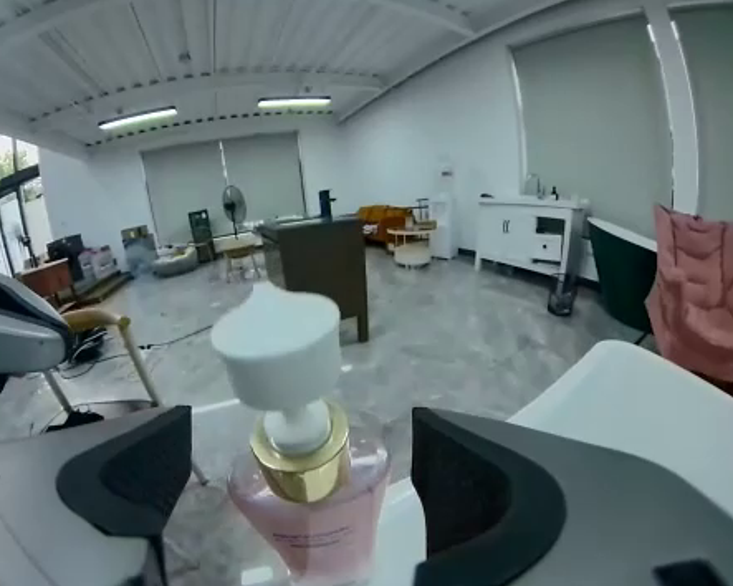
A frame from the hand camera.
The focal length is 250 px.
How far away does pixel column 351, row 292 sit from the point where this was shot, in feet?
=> 4.6 feet
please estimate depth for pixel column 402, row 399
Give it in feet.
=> 3.7 feet
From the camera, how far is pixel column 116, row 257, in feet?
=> 10.6 feet
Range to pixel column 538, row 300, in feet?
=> 6.6 feet
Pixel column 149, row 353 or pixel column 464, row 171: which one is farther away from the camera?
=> Pixel column 464, row 171
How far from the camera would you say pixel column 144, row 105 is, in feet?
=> 6.3 feet
